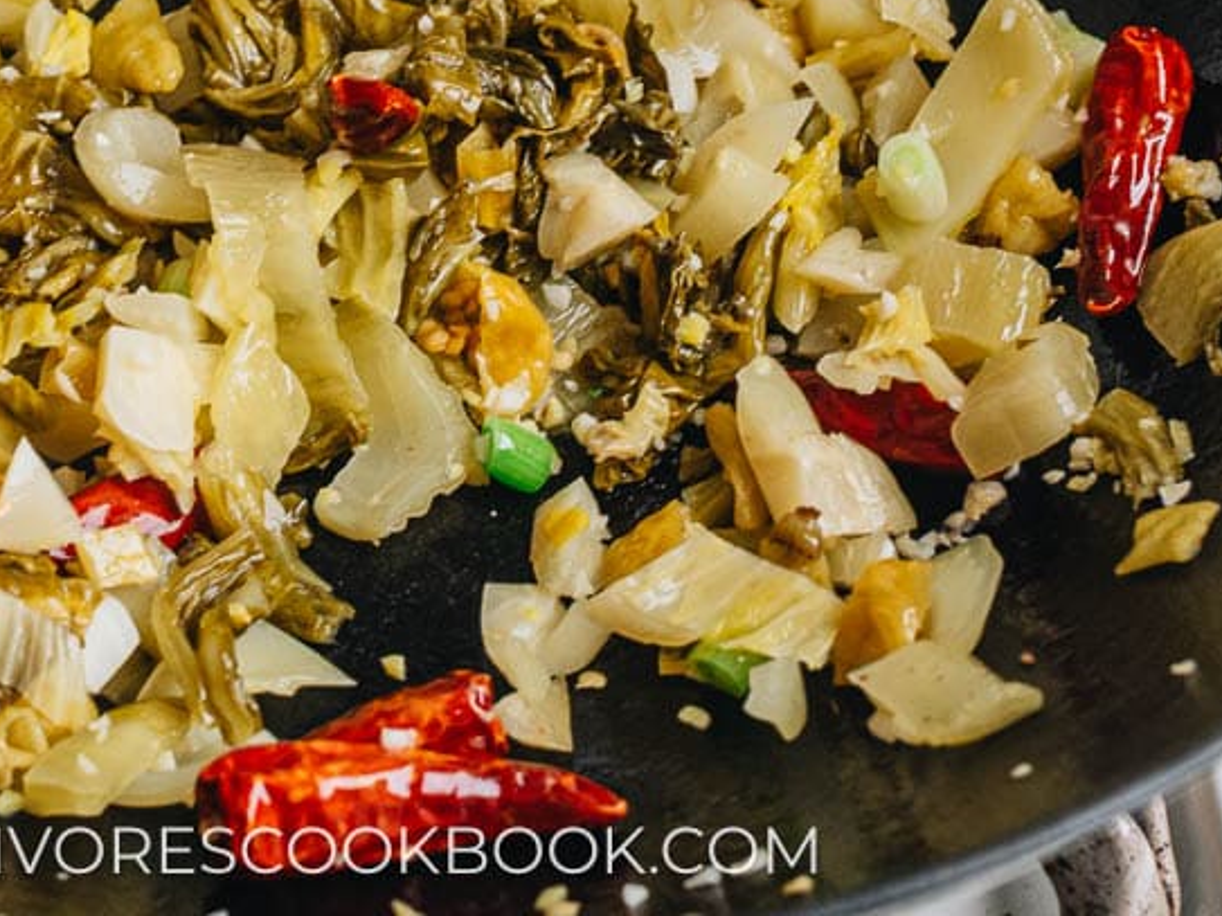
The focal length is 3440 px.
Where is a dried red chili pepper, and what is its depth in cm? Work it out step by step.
Location: (383, 802)
Edge pixels: (199, 806), (626, 802)
Size in pixels = √((626 − 199)² + (806 − 802)²) = 427 px
Physical size ≈ 5.6 cm
Depth = focal length × physical size / size in pixels = 3440 × 5.6 / 427 = 45.1 cm
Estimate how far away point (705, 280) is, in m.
0.530
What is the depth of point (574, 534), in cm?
50.5
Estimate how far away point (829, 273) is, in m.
0.524
